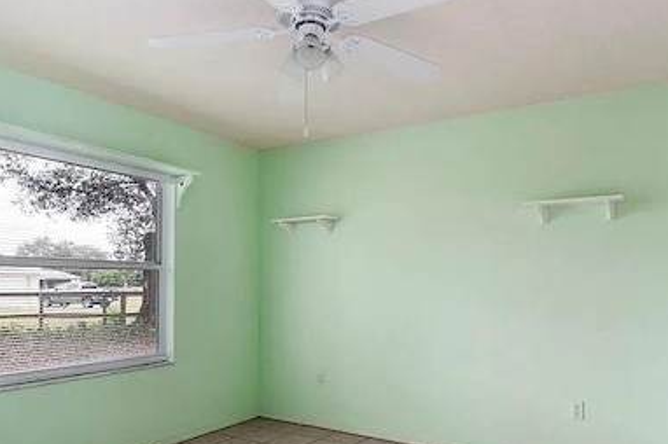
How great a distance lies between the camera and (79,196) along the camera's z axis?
3.52 meters

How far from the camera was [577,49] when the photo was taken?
8.54ft

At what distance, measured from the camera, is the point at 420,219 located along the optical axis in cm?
381

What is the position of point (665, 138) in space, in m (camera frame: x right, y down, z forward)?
(1.99, -0.50, 2.89)

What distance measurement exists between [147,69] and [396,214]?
1.92m

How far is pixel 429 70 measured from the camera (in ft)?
7.16

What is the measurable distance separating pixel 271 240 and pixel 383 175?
4.18ft

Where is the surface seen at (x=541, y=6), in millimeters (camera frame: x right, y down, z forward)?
(912, -928, 2223)

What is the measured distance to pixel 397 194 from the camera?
13.0 feet

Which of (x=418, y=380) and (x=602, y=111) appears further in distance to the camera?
(x=418, y=380)

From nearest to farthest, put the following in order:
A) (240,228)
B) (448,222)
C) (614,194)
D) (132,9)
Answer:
(132,9), (614,194), (448,222), (240,228)

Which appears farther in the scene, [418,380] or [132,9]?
[418,380]

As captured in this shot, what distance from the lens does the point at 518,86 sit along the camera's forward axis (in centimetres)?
311

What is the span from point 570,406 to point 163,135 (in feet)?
11.4

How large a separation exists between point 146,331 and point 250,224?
132cm

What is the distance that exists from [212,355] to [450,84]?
9.24ft

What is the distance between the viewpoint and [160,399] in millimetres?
3761

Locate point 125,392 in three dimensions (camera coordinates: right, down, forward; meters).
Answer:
(-1.44, 1.20, 3.55)

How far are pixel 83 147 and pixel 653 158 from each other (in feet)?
11.4

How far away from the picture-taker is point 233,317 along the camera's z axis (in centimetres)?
443

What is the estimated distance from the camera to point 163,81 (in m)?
3.29

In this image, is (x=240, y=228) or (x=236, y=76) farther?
(x=240, y=228)

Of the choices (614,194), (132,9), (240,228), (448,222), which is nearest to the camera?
(132,9)
